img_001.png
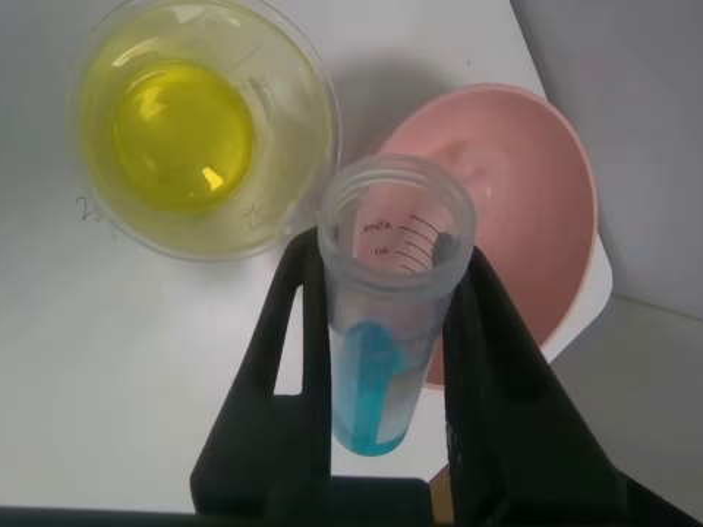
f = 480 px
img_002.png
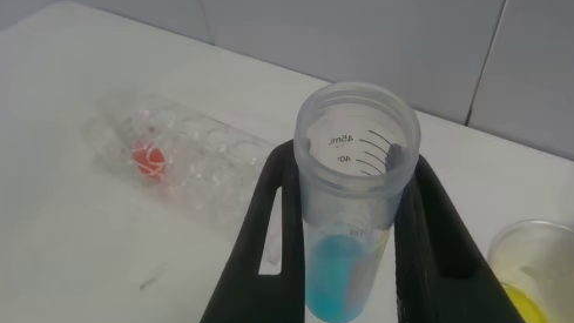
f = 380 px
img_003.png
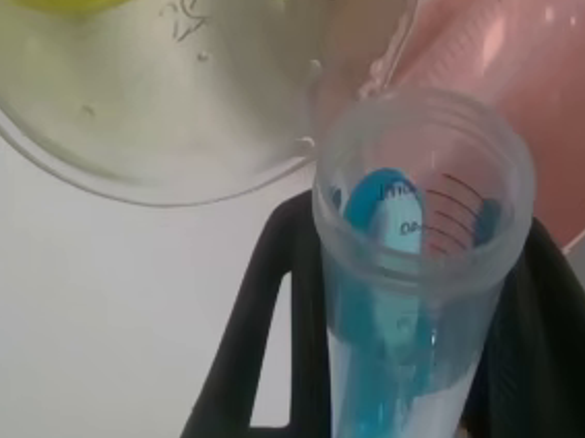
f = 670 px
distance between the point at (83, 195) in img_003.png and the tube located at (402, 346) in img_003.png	16.2 cm.
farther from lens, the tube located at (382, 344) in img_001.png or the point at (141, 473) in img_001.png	The point at (141, 473) in img_001.png.
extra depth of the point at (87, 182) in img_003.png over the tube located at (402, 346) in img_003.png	12.8 cm.
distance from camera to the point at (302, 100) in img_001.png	25.4 cm.
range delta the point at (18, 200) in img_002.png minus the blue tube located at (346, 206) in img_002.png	37.1 cm.
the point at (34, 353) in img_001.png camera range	22.7 cm.
